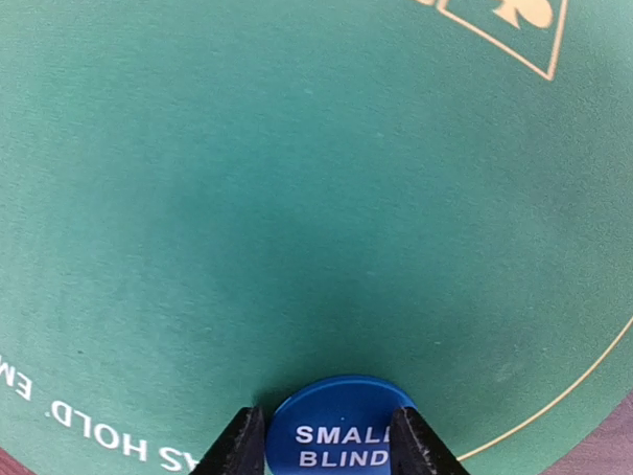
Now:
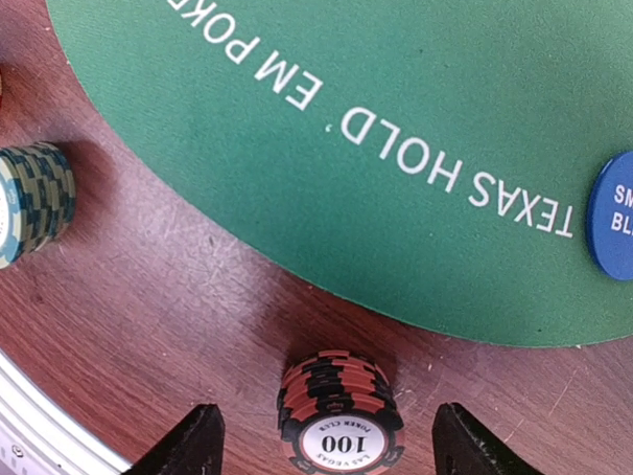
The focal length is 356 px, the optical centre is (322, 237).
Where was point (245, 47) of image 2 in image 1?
out of view
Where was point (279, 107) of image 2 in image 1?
[14, 397]
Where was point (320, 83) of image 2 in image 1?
[30, 381]
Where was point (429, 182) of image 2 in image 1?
[126, 454]
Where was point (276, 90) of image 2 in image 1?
[9, 384]
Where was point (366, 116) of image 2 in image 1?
[64, 408]
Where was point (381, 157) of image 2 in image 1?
[86, 436]
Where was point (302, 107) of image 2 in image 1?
[27, 398]
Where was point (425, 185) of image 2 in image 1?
[124, 456]
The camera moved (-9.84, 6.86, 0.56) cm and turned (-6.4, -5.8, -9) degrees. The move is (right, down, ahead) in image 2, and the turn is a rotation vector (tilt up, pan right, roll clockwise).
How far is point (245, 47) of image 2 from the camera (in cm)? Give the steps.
Same point in image 1: out of view, so can't triangulate
Estimated depth ≈ 9.5 cm
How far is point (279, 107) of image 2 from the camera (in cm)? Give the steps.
Same point in image 1: (14, 397)
Lens distortion: too large to triangulate
Estimated depth ≈ 9.8 cm
